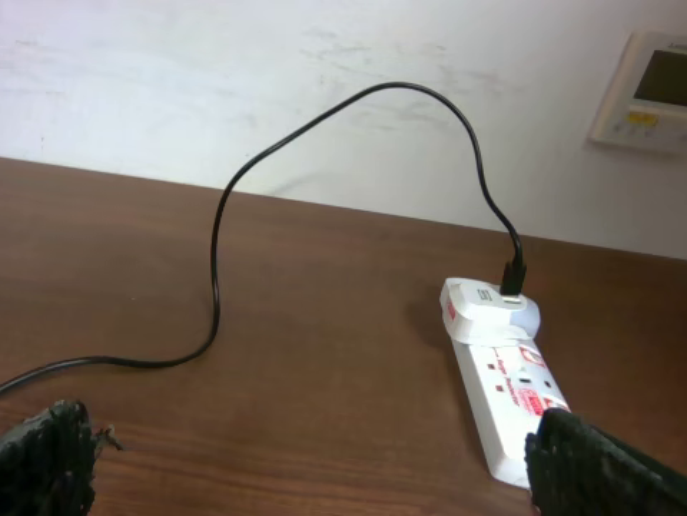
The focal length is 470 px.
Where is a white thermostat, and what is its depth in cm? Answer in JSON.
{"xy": [679, 72], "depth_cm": 51.8}
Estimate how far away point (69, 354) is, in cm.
32.7
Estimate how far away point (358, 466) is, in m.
0.28
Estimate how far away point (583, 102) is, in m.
0.55
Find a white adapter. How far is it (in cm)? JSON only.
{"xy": [490, 321], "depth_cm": 35.7}
